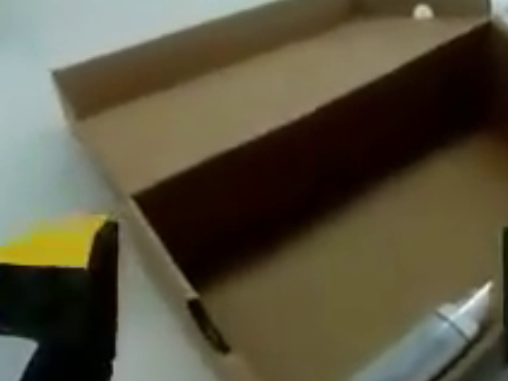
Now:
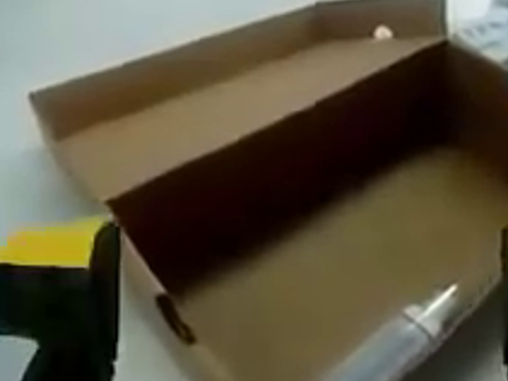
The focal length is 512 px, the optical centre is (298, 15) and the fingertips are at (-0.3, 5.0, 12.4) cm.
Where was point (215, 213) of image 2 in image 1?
[245, 202]
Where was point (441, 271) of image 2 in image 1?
[478, 267]
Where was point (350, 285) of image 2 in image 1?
[384, 280]
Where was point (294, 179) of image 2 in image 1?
[330, 167]
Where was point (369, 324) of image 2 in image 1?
[403, 323]
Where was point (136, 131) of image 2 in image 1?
[164, 111]
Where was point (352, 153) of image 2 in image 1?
[390, 139]
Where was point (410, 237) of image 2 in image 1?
[447, 230]
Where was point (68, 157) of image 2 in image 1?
[91, 139]
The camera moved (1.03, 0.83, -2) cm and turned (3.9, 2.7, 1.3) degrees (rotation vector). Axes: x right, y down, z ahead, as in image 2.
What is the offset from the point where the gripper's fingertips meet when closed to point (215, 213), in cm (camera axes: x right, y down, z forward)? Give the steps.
Match in image 1: (245, 202)
Lens distortion: too large to triangulate
Estimated depth ≈ 28.8 cm
Right of the camera ≈ -5.0 cm
Down from the camera ≈ 11.8 cm
Offset = (right, down, depth) - fingertips = (-5.0, 11.8, 28.8) - (-0.3, 5.0, 12.4) = (-4.7, 6.8, 16.4) cm
Would the fingertips close on that exact spot? no
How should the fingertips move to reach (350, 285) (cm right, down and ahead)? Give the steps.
Match in image 1: (384, 280)
Lens distortion: large, but it has little effect on this depth
Without the rotation = (384, 280) rotated by (-3.9, -2.7, -1.3) degrees = (369, 322)
Disparity in y = 322 - 285 = 37 px
Pixels from centre = 322 - 15 = 307 px
Depth = (focal length * move down - pixels from centre * move ahead) / disparity = (512 * 0.83 - 307 * (-2)) / 37 = (424.96 - (-614)) / 37 = 1038.96 / 37 = 28.1 cm
Right of the camera ≈ 3.2 cm
Down from the camera ≈ 16.5 cm
Offset = (right, down, depth) - fingertips = (3.2, 16.5, 28.1) - (-0.3, 5.0, 12.4) = (3.5, 11.5, 15.7) cm
Would the fingertips close on that exact spot? no
